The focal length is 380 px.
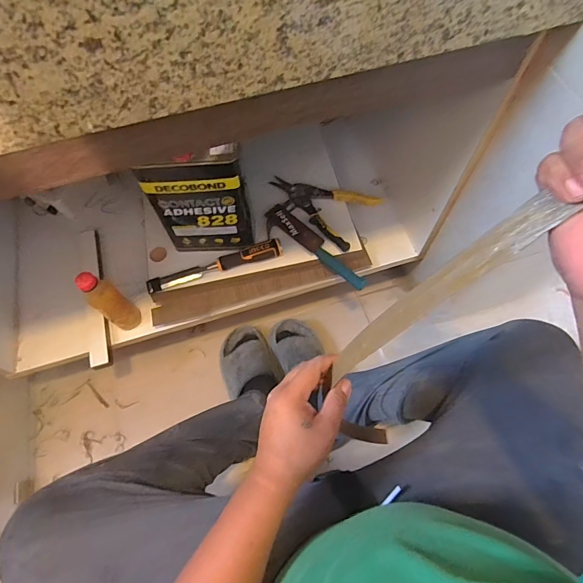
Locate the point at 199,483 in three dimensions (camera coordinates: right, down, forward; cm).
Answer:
(-13.6, 28.4, 56.5)

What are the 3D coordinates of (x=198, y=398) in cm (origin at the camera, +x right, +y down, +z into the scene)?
(-20.9, 24.0, 86.3)

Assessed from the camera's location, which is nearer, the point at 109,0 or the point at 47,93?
the point at 109,0

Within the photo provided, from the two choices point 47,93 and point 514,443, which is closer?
point 47,93

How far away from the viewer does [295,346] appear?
2.715ft

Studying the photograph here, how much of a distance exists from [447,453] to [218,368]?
55.2cm

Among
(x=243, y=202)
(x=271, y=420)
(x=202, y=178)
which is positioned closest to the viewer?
(x=271, y=420)

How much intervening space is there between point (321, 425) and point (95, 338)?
1.825 feet

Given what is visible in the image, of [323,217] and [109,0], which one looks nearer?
[109,0]

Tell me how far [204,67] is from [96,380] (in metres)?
0.782

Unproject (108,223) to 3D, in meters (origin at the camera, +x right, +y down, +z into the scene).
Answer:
(-0.434, -0.162, 0.909)

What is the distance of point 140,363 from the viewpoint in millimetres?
892

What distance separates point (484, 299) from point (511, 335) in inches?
13.32

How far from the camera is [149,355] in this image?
2.942ft

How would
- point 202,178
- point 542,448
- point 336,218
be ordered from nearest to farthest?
1. point 542,448
2. point 202,178
3. point 336,218

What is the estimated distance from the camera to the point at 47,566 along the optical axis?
40.4 centimetres

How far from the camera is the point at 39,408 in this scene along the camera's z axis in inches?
33.44

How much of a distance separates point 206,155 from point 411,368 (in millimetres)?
484

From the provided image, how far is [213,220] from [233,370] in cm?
32.2

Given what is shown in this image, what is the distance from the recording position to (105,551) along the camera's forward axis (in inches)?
16.16

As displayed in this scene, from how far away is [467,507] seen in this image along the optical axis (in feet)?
1.439

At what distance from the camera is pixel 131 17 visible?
0.262m

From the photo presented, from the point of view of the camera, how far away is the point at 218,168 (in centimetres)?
59.9
